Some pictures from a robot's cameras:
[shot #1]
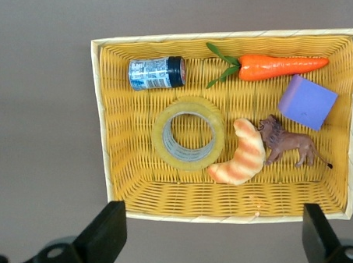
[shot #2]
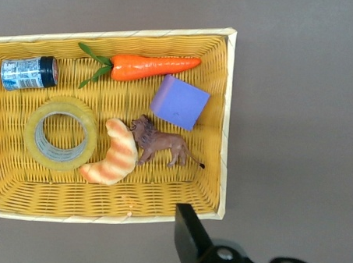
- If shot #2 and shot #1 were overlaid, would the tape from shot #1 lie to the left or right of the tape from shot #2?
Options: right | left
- right
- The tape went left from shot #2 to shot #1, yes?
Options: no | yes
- no
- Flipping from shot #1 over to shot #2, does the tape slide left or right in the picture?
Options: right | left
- left
